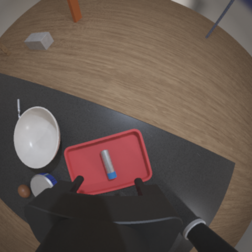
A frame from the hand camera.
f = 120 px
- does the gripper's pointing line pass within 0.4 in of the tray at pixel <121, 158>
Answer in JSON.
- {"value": false}
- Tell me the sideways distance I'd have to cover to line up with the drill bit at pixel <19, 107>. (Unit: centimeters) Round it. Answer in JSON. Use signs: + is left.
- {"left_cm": 32}
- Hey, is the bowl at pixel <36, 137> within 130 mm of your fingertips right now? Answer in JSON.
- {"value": false}
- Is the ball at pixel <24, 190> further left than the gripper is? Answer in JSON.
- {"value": true}
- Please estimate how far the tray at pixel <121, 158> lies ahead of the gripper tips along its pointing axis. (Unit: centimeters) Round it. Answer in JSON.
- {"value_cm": 13}
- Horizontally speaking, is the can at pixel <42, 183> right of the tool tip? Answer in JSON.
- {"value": false}
